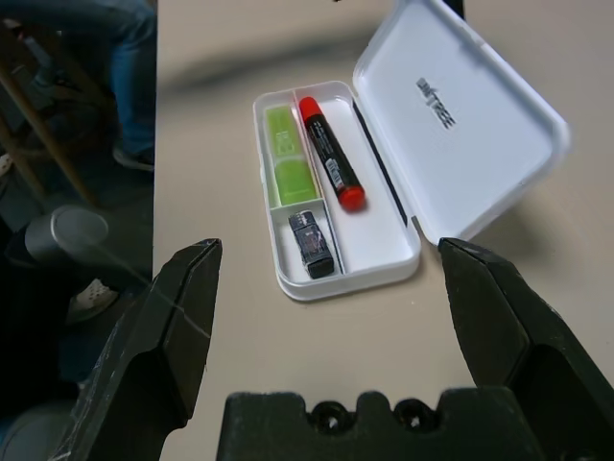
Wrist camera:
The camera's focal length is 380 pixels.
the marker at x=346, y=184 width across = 0.017 m.
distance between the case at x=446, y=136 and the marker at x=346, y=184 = 0.068 m.
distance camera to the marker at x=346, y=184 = 0.253 m.
